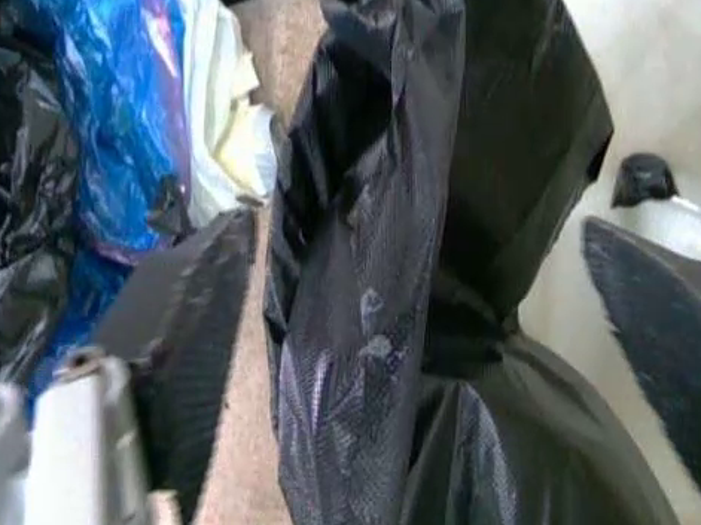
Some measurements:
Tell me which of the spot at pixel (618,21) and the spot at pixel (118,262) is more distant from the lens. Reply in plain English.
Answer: For the spot at pixel (618,21) versus the spot at pixel (118,262), the deeper object is the spot at pixel (118,262).
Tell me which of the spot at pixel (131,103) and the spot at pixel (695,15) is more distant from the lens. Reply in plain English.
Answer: For the spot at pixel (131,103) versus the spot at pixel (695,15), the deeper object is the spot at pixel (131,103).
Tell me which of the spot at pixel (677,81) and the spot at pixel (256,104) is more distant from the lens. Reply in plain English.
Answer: For the spot at pixel (677,81) versus the spot at pixel (256,104), the deeper object is the spot at pixel (256,104).
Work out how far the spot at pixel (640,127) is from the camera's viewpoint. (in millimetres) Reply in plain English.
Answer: Measured from the camera, the spot at pixel (640,127) is 383 mm away.
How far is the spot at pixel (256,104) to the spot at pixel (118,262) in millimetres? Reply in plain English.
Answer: The vector from the spot at pixel (256,104) to the spot at pixel (118,262) has a length of 229 mm.
